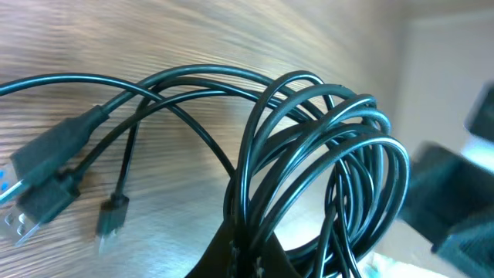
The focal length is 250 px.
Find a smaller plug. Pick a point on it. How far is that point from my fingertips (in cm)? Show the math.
Where the fingertips would meet: at (244, 228), depth ≈ 9.5 cm
Smaller plug: at (112, 209), depth ≈ 12.7 cm
Forward = object depth − fingertip depth = 12.7 − 9.5 = 3.2 cm
Right of the fingertips ≈ -6.8 cm
Down from the fingertips ≈ 0.2 cm
Total distance = √(forward² + right² + down²) = √(3.2² + (-6.8)² + 0.2²) = 7.5 cm
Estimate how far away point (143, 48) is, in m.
0.133
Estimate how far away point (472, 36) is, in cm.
67.9
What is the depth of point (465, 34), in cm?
68.7
